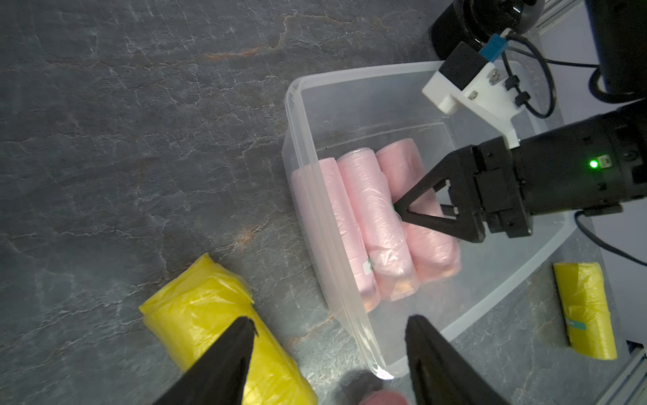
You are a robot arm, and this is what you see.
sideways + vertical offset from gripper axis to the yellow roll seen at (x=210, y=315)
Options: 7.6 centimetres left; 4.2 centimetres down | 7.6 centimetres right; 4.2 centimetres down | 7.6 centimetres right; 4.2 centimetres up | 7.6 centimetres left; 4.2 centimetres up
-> 7.6 centimetres left; 4.2 centimetres down
